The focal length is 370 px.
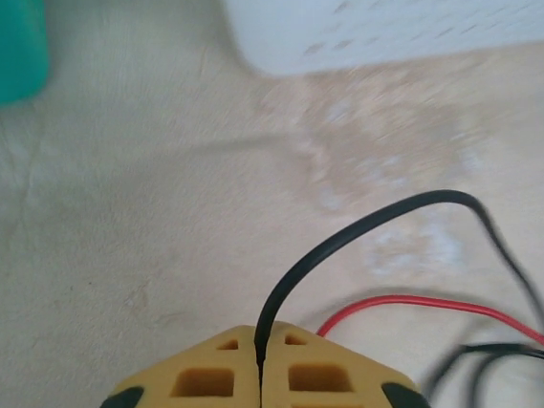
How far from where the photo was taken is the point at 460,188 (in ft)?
0.544

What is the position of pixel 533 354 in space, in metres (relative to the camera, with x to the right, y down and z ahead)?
(0.104, 0.060, 0.151)

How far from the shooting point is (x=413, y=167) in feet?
0.541

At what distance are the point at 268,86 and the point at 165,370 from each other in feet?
0.418

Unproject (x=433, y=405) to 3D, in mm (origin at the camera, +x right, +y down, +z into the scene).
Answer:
(61, 76, 141)

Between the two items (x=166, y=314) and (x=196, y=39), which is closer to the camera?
(x=166, y=314)

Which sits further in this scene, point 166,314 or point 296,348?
point 166,314

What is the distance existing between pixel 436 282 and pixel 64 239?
0.147m

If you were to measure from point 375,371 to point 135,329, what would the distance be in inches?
3.72

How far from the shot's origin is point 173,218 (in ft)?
0.472

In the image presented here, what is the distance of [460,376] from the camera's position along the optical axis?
0.146 meters

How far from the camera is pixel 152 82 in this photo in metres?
0.156

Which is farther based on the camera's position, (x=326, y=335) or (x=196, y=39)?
(x=196, y=39)

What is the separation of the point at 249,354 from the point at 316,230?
82 mm

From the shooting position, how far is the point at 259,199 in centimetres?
15.1

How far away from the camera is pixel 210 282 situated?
0.140 metres

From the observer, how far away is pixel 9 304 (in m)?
0.127

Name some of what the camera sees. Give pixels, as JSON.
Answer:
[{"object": "red cable", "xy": [411, 300]}]
